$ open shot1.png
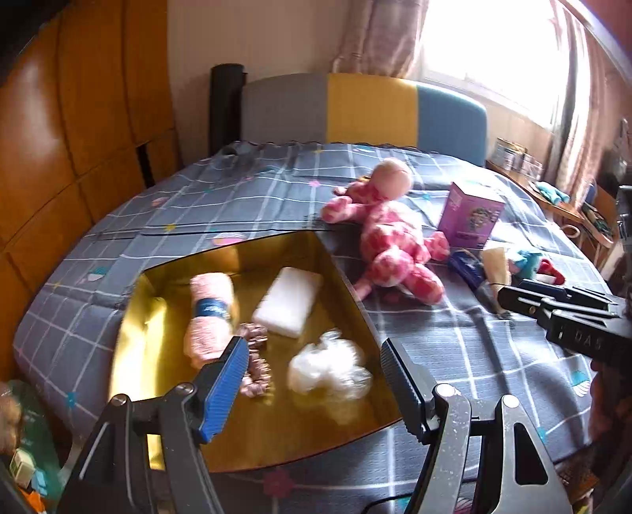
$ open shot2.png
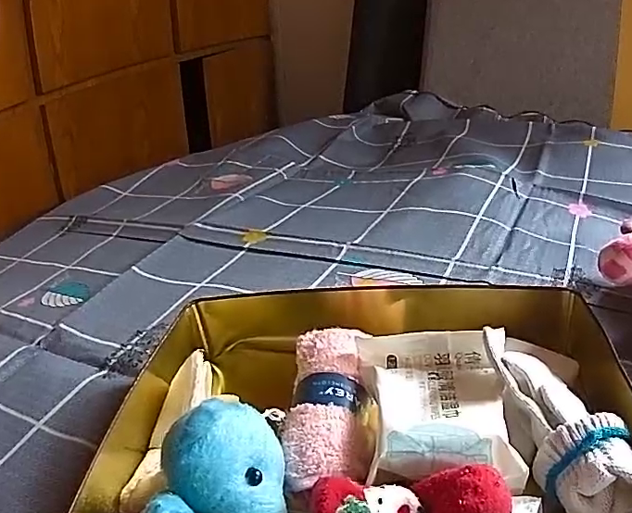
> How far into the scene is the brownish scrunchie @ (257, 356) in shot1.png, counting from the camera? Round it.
10 inches
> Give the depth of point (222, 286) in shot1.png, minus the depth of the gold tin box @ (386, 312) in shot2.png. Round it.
-4 inches
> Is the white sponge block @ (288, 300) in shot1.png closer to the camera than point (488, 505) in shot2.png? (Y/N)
N
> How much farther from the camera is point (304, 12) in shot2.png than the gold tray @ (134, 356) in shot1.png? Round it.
48 inches
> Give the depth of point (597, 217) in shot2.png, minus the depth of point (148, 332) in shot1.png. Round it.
13 inches
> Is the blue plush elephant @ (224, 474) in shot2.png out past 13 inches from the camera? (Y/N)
N
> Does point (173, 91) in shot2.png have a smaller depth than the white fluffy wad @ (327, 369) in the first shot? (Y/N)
N
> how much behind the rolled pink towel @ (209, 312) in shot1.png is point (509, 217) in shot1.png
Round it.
10 inches
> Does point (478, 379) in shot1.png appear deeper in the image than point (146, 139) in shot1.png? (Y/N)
N
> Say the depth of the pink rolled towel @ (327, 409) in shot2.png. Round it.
12 inches
